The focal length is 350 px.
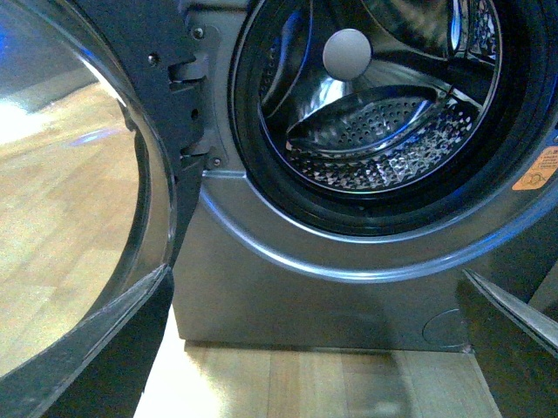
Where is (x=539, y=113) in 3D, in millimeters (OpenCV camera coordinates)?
(304, -117, 402)

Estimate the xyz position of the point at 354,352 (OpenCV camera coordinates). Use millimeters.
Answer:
(147, 269, 673)

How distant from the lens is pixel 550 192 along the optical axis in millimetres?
447

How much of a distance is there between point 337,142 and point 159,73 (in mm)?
586

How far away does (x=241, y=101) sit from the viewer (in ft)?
1.326

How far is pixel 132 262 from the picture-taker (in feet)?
1.134

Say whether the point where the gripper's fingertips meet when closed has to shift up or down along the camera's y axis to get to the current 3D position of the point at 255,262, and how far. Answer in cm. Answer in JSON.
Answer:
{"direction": "down", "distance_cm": 5.7}

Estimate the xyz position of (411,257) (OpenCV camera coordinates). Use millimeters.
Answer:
(201, 66, 526)

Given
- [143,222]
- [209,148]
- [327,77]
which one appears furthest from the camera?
[327,77]

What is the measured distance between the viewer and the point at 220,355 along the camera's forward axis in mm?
656

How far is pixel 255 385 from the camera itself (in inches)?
24.01

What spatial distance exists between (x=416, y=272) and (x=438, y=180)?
14.4 centimetres

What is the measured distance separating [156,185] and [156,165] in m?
0.024

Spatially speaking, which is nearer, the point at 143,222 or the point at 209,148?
the point at 143,222

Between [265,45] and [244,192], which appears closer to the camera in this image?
[265,45]

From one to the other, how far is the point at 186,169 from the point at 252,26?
165 millimetres

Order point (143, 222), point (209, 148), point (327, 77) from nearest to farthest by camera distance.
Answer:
point (143, 222)
point (209, 148)
point (327, 77)

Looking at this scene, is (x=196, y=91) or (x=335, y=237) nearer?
(x=196, y=91)

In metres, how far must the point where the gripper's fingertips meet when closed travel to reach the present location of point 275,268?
0.450

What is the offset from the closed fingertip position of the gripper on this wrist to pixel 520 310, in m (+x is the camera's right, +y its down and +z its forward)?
(0.045, 0.004, -0.023)

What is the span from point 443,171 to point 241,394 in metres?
0.495

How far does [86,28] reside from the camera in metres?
0.227

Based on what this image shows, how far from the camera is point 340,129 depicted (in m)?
0.831

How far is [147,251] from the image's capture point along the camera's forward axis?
33.4 cm

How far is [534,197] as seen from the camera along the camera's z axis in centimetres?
45.6

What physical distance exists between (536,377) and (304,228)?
43.3 cm

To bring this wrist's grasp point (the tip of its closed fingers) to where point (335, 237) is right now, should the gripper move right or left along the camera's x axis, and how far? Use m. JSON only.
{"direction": "right", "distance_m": 0.073}
